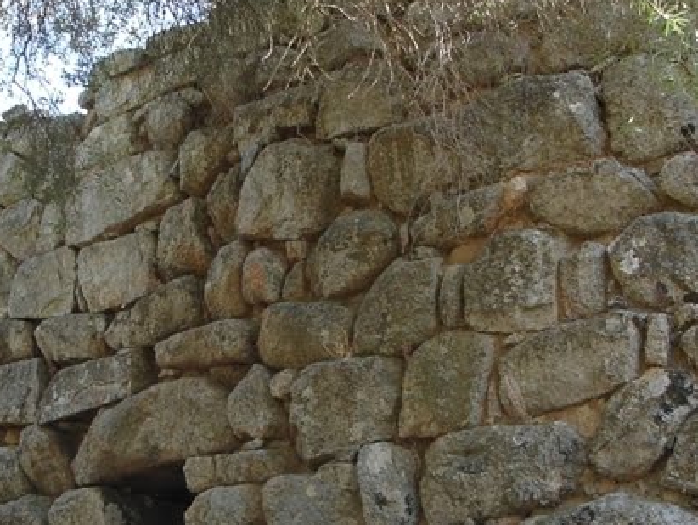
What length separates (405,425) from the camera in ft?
18.1

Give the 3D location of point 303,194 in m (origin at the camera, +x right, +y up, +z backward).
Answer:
(-0.19, 0.27, -6.18)

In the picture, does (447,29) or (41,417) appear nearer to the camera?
(447,29)

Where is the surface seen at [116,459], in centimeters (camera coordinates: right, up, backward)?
(-102, -87, -654)

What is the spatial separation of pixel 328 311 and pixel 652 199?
1337mm

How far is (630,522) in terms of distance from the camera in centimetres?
494

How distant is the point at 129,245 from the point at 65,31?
113 cm

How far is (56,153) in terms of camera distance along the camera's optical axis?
7.31 m

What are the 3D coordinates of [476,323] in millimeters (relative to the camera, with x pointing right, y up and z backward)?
(460, -224, -5485)

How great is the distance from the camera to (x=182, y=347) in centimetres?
644

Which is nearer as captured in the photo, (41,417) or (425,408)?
(425,408)

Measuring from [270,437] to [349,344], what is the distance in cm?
53

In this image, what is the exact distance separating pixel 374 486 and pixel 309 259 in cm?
105

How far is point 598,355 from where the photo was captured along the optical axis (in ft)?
17.0

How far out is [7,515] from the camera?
270 inches

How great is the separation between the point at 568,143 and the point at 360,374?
1139 millimetres

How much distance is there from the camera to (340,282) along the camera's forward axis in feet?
19.5

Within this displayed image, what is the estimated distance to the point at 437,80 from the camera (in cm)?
571

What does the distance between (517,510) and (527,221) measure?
1066 mm

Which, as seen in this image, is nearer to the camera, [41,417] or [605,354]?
[605,354]

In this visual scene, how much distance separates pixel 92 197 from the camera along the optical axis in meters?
7.10
